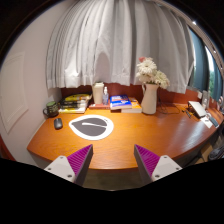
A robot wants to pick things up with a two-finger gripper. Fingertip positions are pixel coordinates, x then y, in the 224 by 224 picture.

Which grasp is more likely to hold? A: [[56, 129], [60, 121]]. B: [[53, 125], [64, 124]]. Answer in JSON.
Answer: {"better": "B", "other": "finger_hits_object"}

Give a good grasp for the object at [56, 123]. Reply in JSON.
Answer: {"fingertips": [[52, 126], [64, 123]]}

